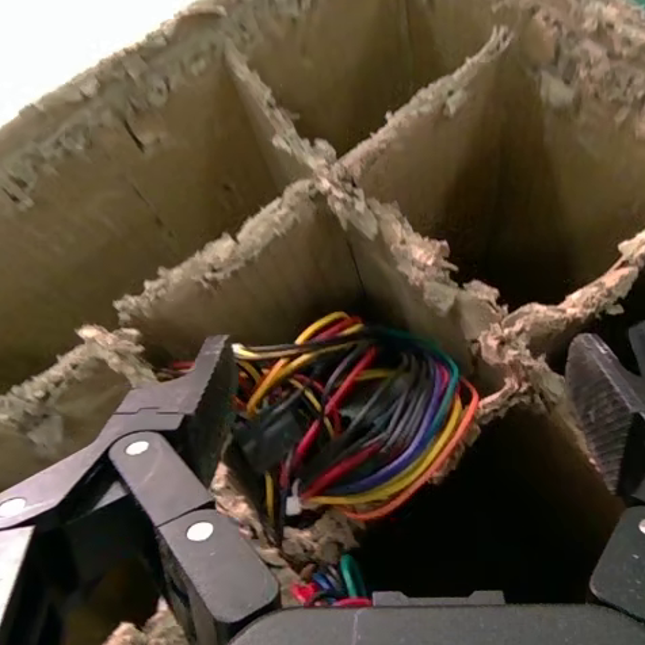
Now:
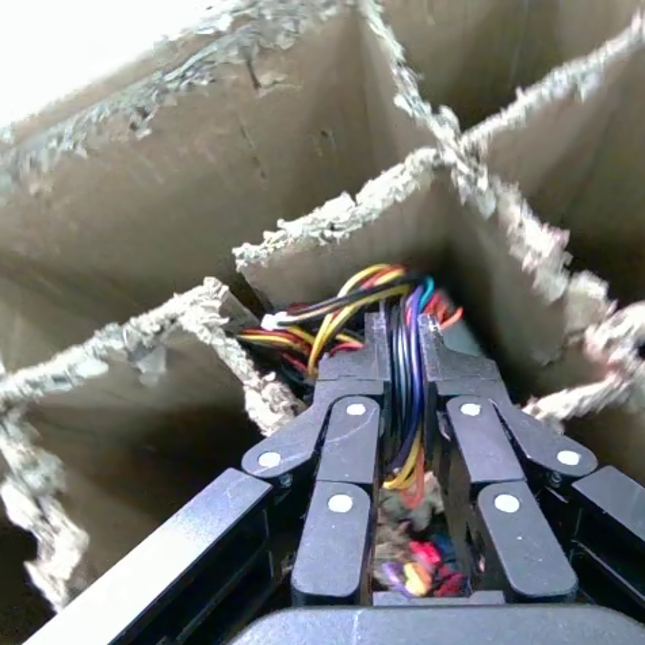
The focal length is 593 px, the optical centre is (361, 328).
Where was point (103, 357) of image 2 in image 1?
out of view
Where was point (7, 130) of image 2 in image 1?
out of view
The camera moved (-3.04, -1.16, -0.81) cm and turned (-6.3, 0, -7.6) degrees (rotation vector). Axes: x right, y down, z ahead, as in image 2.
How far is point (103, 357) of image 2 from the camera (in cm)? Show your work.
In image 1: out of view, so can't triangulate
Depth by eye ≈ 16.9 cm
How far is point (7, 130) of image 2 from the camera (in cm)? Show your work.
In image 1: out of view, so can't triangulate
Depth by eye ≈ 17.7 cm
